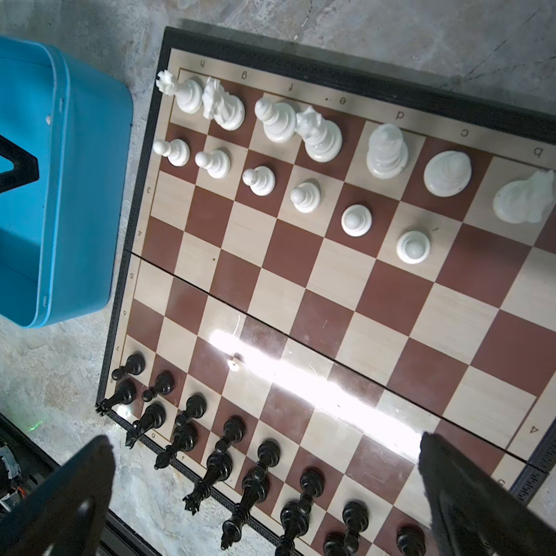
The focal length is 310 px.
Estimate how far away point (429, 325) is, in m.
0.168
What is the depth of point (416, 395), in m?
0.175
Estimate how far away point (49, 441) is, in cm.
34.6
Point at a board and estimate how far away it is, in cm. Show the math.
Position in the image: (337, 298)
Endpoints: (338, 531), (441, 92)
Apparent size = √((441 − 338)² + (531 − 92)²) = 451 px
True size ≈ 24.8 cm
Distance = focal length × true size / apparent size = 310 × 24.8 / 451 = 17.0 cm
